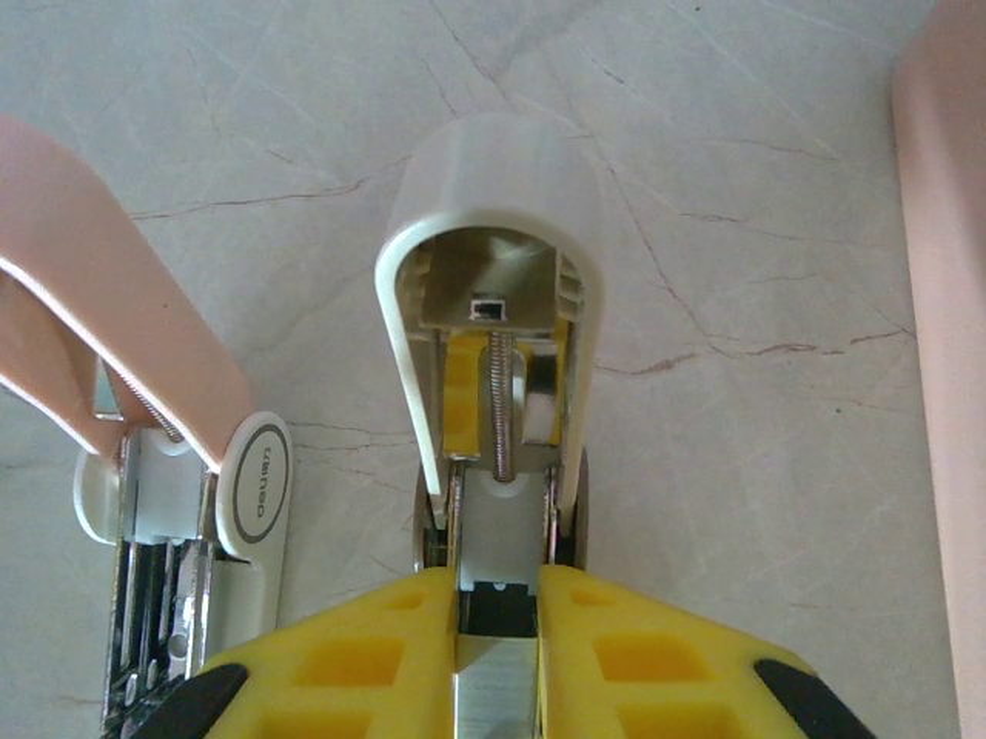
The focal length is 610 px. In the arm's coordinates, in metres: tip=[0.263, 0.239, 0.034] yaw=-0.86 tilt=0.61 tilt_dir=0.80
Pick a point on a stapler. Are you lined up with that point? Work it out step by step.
Stapler: pixel (182, 470)
Where the gripper would land if lowered vertically: (496, 595)
Offset right in the picture ≈ -0.053 m
Offset up in the picture ≈ 0.020 m
Picture right, in the arm's axes = (cos(yaw), sin(yaw)) = (cos(-0.86), sin(-0.86)) = (0.652, -0.758)
Picture up, in the arm's axes = (-sin(yaw), cos(yaw)) = (0.758, 0.652)
Move = offset right × picture right + offset up × picture up = -0.053 × (0.652, -0.758) + 0.020 × (0.758, 0.652) = (-0.019, 0.053) m
Goal = tip + move = (0.263, 0.239) + (-0.019, 0.053) = (0.244, 0.292) m
Length of the move = √((-0.019)² + 0.053²) = 0.056 m
Lined up (within 0.02 m)? 0.056 ≥ 0.02, so no
